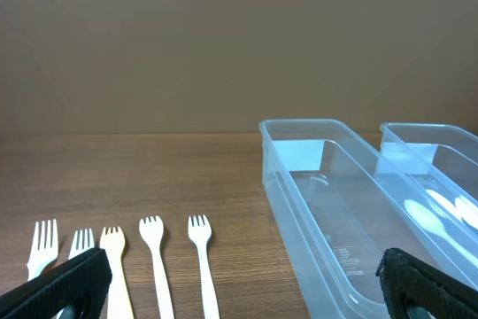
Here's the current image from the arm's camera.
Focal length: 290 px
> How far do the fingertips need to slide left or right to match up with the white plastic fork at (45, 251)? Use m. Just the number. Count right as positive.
-0.225
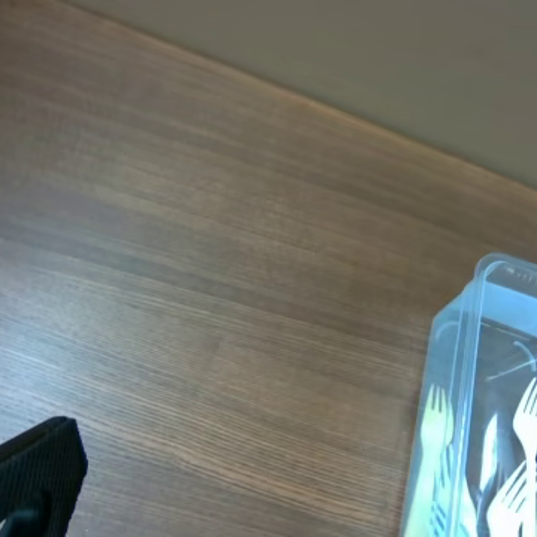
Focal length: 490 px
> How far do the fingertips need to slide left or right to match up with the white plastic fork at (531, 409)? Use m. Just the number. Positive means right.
0.190
